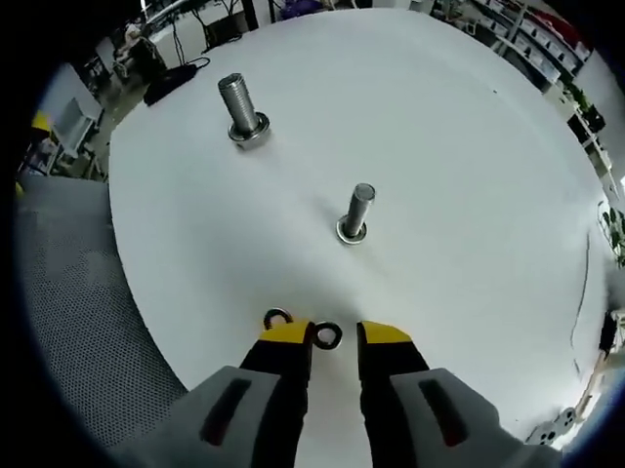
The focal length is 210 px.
In this image, the depth of the point at (186, 152) is roughly six inches.
In this image, the depth of the point at (336, 308) is roughly five inches.
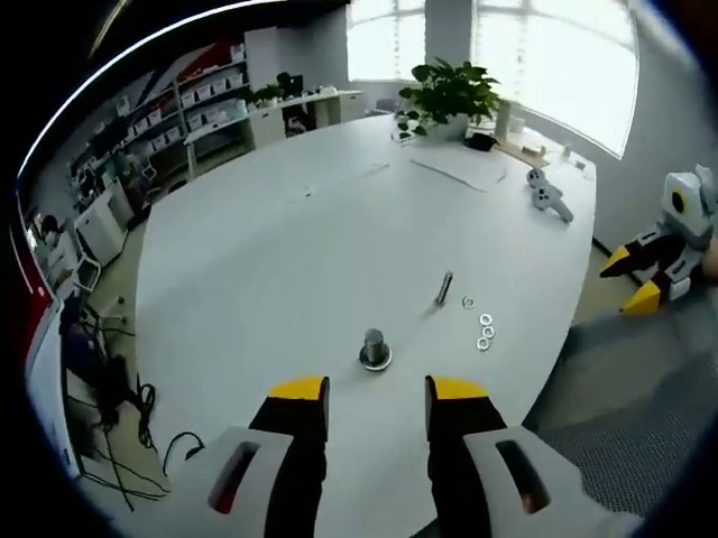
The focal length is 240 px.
In this image, the depth of the point at (230, 257) is roughly sixteen inches.
In this image, the depth of the point at (444, 325) is roughly twelve inches.
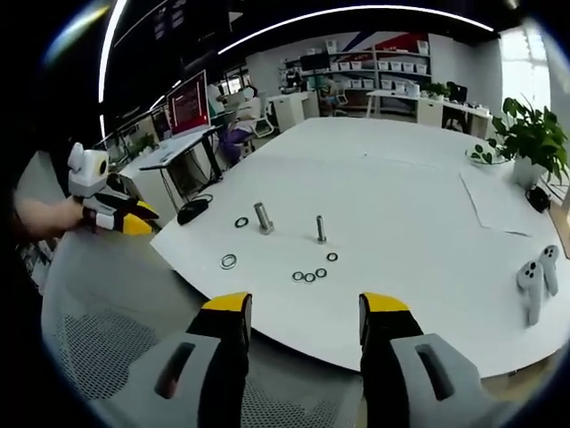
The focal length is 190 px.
In this image, the depth of the point at (411, 136) is roughly twenty-seven inches.
In this image, the depth of the point at (286, 55) is roughly one hundred sixty-three inches.
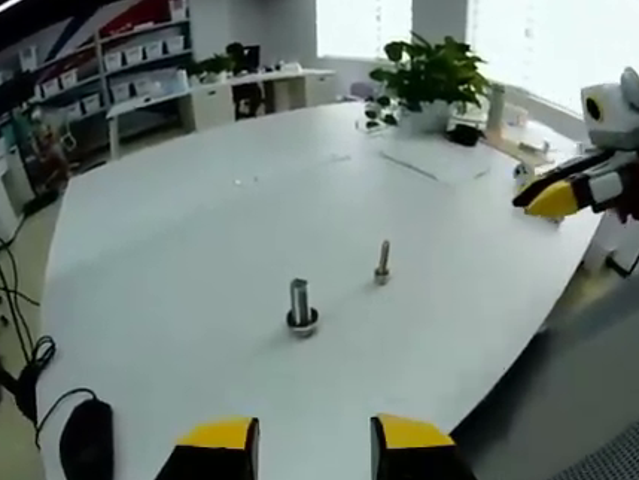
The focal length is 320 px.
In this image, the depth of the point at (493, 437) is roughly nine inches.
In this image, the depth of the point at (396, 84) is roughly thirty-six inches.
